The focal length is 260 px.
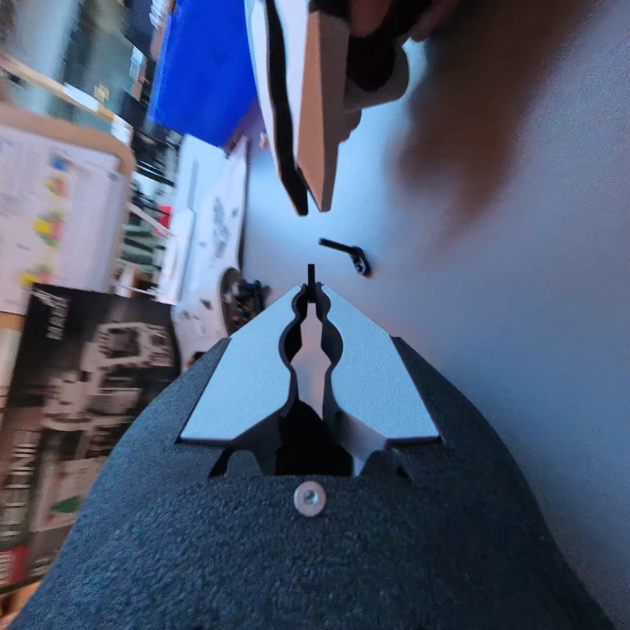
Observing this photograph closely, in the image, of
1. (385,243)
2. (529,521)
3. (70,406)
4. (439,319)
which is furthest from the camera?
(70,406)

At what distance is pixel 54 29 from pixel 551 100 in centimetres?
758.2

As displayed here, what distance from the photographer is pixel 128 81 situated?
4737 millimetres

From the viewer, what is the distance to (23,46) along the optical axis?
4183 mm

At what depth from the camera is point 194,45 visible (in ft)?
0.99

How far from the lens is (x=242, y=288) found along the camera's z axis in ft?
0.86

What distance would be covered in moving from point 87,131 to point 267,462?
61.1 centimetres

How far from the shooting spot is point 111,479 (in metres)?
0.06

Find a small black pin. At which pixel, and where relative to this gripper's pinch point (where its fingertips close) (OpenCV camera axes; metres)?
(310,278), offset (-0.002, -0.006, -0.009)

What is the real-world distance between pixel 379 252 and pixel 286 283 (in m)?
0.10

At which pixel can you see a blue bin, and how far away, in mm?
[204, 68], 325 mm

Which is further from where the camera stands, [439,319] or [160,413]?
[439,319]

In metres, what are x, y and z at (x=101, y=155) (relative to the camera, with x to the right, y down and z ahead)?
(-0.350, -0.262, 0.434)

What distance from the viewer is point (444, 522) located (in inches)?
1.84

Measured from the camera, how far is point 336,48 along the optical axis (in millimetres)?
96

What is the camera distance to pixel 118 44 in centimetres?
475.7

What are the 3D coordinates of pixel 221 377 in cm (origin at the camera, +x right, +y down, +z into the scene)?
(-2.8, 1.9, 8.0)

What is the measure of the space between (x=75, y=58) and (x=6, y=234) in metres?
6.89

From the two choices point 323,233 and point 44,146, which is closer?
point 323,233
